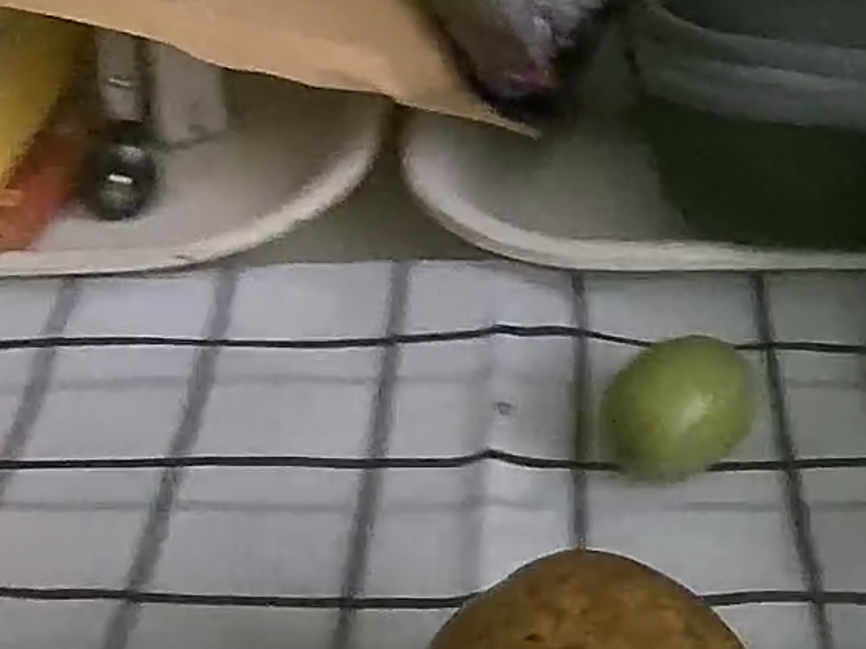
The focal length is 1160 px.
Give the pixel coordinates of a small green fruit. (677, 408)
